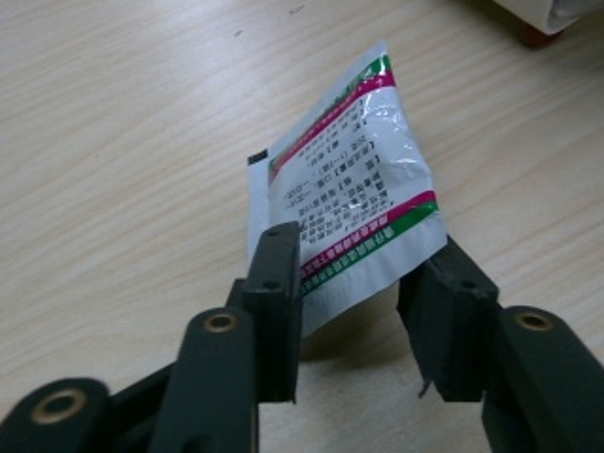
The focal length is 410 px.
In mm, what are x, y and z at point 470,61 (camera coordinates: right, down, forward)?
(72, -70, 171)

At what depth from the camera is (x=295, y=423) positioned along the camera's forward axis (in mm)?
114

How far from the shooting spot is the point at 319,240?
0.099m

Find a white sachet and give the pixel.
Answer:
[348,187]

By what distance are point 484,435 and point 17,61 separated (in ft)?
0.928

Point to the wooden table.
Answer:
(87, 140)

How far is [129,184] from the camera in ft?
0.560

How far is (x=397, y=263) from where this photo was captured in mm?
85

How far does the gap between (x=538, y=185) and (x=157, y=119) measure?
158 mm

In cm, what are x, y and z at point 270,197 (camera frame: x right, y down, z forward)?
(-1.0, -1.0, 14.0)

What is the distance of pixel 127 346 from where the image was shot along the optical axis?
13.5cm

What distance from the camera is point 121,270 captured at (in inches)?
5.92

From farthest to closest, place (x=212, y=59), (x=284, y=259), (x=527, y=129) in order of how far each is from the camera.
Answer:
(x=212, y=59) → (x=527, y=129) → (x=284, y=259)

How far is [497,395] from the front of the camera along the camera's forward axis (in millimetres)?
69

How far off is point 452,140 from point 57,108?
0.610ft

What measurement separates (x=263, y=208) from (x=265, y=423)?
0.067 meters

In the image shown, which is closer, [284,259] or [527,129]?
[284,259]

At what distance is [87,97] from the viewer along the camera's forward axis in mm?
205

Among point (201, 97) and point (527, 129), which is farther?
point (201, 97)
